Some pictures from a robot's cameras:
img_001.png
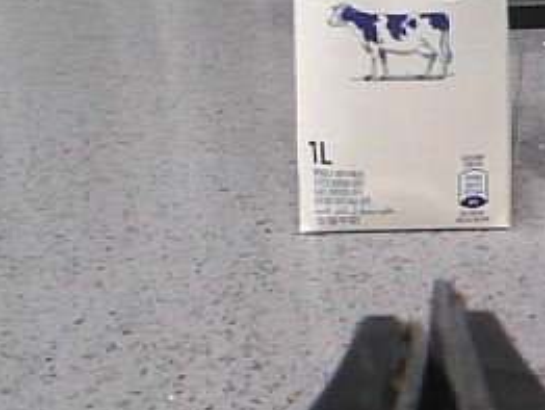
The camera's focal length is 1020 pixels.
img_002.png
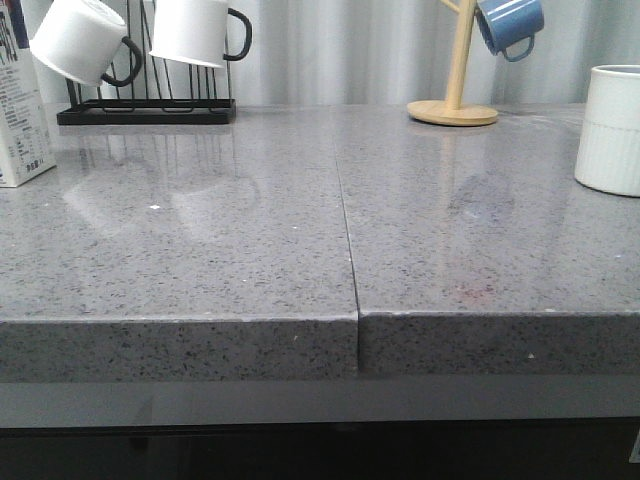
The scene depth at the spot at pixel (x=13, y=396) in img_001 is 291 millimetres.
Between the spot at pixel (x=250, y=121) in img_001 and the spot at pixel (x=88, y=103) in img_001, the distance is 86 millimetres.
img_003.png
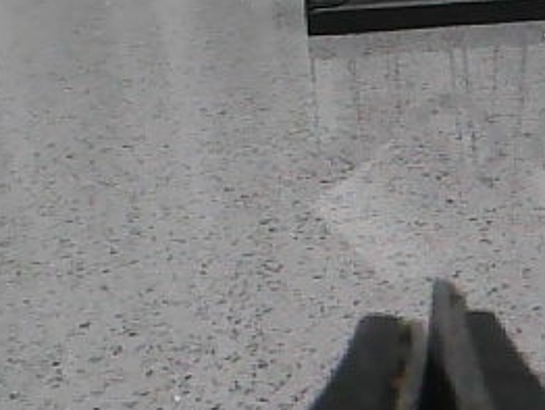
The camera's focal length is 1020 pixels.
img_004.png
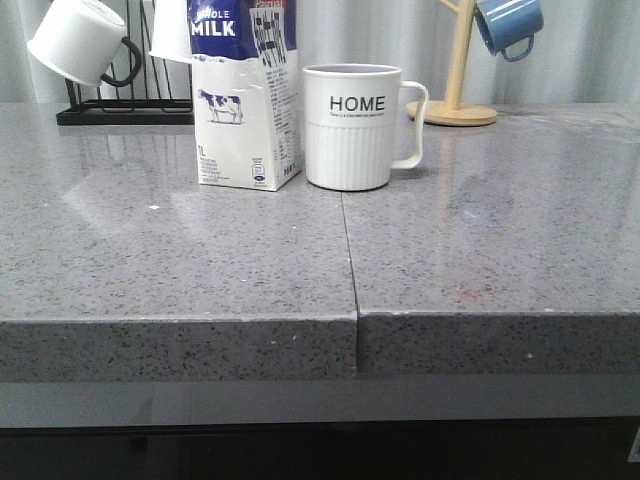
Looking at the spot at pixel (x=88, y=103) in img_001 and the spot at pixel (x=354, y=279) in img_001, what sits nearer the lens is the spot at pixel (x=354, y=279) in img_001.
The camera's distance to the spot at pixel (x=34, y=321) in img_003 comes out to 328 millimetres.
